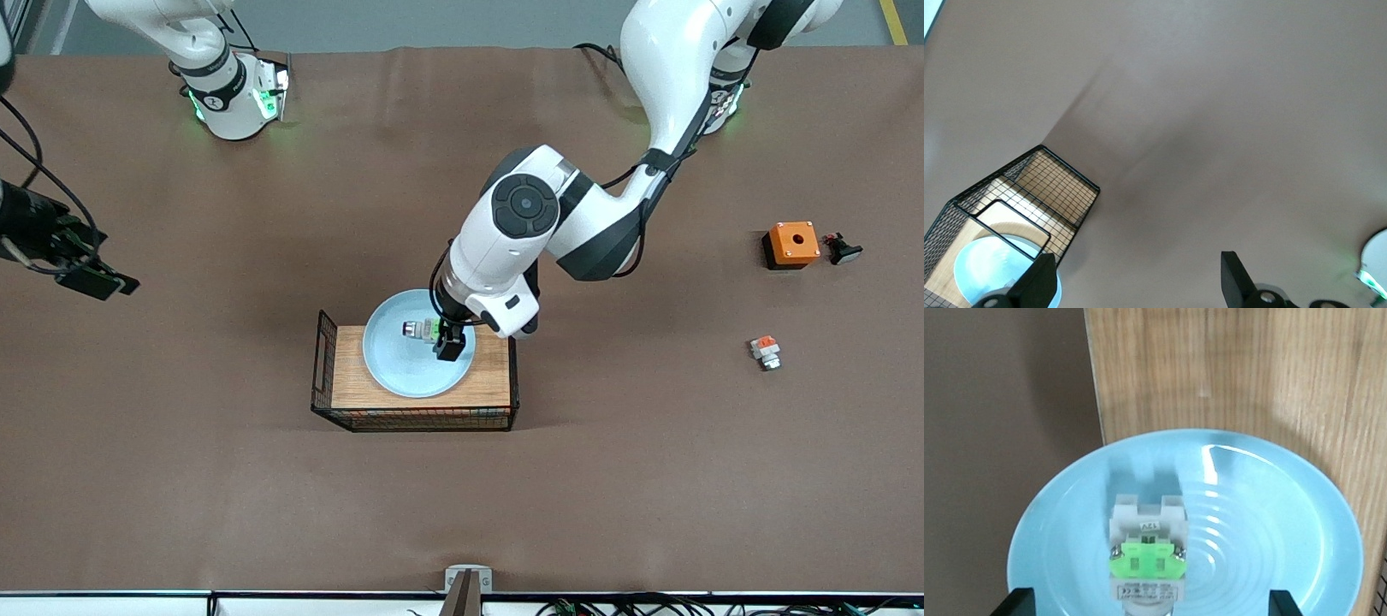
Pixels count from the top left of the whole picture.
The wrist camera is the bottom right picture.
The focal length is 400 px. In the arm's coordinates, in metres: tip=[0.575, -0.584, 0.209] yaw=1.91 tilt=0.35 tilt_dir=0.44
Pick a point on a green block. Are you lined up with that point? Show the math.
Green block: at (1147, 560)
Where the gripper would land: (1152, 573)
Gap right in the image ≈ -0.002 m
Gap up in the image ≈ 0.007 m
Image right, in the arm's axes = (cos(yaw), sin(yaw)) = (cos(1.91), sin(1.91)) = (-0.333, 0.943)
Image up, in the arm's axes = (-sin(yaw), cos(yaw)) = (-0.943, -0.333)
Move = gap right × image right + gap up × image up = -0.002 × (-0.333, 0.943) + 0.007 × (-0.943, -0.333) = (-0.006, -0.004) m
New position = tip + move = (0.575, -0.584) + (-0.006, -0.004) = (0.569, -0.588) m
Length of the move = √((-0.006)² + (-0.004)²) = 0.007 m
Lined up (within 0.02 m)? 0.007 < 0.02, so yes
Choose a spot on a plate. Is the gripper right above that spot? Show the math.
Plate: at (1254, 540)
Where the gripper would land: (1152, 573)
Gap right in the image ≈ 0.055 m
Gap up in the image ≈ -0.006 m (measured parallel to the ground, though from here the point appears above the landing spot)
Image right, in the arm's axes = (cos(yaw), sin(yaw)) = (cos(1.91), sin(1.91)) = (-0.333, 0.943)
Image up, in the arm's axes = (-sin(yaw), cos(yaw)) = (-0.943, -0.333)
Move = gap right × image right + gap up × image up = 0.055 × (-0.333, 0.943) + (-0.006) × (-0.943, -0.333) = (-0.013, 0.054) m
New position = tip + move = (0.575, -0.584) + (-0.013, 0.054) = (0.562, -0.530) m
Length of the move = √((-0.013)² + 0.054²) = 0.056 m
Lined up (within 0.02 m)? 0.056 ≥ 0.02, so no
